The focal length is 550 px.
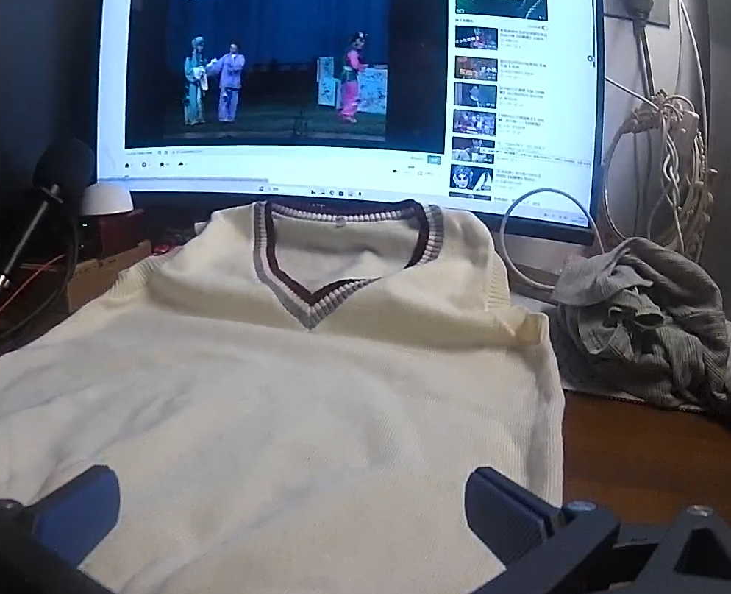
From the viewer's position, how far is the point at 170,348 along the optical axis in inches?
16.61

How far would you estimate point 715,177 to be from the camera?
0.435 meters

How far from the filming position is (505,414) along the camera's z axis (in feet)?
1.105

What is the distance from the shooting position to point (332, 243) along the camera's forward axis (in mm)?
574

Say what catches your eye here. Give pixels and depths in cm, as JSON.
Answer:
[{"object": "lit monitor", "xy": [354, 60], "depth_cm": 54.9}, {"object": "microphone", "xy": [53, 193], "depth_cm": 53.5}, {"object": "wooden desk", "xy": [685, 472], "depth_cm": 29.8}, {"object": "cream knit vest", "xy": [266, 399], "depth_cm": 34.9}, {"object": "crumpled grey garment", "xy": [656, 325], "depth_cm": 38.4}]

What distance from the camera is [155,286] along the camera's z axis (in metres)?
0.513

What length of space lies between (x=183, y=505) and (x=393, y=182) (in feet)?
1.360

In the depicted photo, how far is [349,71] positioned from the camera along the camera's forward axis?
0.553 meters

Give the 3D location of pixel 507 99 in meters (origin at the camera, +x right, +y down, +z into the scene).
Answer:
(0.147, -0.202, 0.521)

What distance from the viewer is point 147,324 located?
1.535 feet

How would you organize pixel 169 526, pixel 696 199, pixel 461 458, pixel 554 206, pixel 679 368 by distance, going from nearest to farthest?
1. pixel 169 526
2. pixel 461 458
3. pixel 679 368
4. pixel 696 199
5. pixel 554 206

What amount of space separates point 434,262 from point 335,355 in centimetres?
15.7

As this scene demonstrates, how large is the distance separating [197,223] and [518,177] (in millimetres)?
355

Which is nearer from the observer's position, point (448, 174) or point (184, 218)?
point (448, 174)

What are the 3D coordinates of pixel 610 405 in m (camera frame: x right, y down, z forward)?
(0.191, 0.079, 0.387)

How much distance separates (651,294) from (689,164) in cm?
15.7

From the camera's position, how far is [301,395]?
1.179 ft

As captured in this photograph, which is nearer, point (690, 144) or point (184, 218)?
point (690, 144)
